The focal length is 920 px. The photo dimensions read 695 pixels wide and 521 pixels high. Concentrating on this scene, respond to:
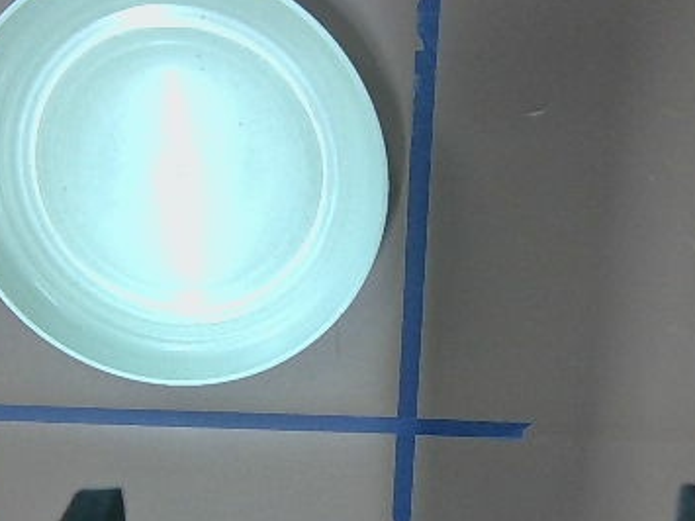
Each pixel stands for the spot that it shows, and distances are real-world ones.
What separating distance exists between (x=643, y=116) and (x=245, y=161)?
0.180 metres

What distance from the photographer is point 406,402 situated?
0.468 m

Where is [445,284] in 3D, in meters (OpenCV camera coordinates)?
(0.047, 0.012, 0.445)

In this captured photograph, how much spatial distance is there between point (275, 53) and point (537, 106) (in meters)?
0.119

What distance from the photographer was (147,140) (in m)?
0.419

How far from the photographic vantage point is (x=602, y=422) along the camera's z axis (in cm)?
46.7

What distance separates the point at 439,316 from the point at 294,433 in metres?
0.100

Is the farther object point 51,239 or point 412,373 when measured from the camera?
point 412,373

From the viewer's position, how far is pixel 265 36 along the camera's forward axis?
39.6cm

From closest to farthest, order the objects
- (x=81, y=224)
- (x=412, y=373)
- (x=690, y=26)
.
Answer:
(x=690, y=26) → (x=81, y=224) → (x=412, y=373)

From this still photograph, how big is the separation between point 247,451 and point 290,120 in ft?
0.590

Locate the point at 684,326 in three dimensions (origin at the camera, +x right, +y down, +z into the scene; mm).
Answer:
(164, 32, 448)

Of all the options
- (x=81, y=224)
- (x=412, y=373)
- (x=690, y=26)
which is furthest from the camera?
(x=412, y=373)

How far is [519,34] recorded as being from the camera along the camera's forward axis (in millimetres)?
405

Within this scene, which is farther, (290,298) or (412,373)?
(412,373)

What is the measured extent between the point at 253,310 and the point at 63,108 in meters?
0.127

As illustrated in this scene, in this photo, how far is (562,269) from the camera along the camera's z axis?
44.0cm

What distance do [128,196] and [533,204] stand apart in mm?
189

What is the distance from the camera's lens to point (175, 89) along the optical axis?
1.346 ft

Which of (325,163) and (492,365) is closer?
(325,163)

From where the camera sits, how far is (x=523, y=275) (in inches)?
17.41

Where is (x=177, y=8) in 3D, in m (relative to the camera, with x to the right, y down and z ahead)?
(-0.073, -0.107, 0.393)

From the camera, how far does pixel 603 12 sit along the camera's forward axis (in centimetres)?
40.0
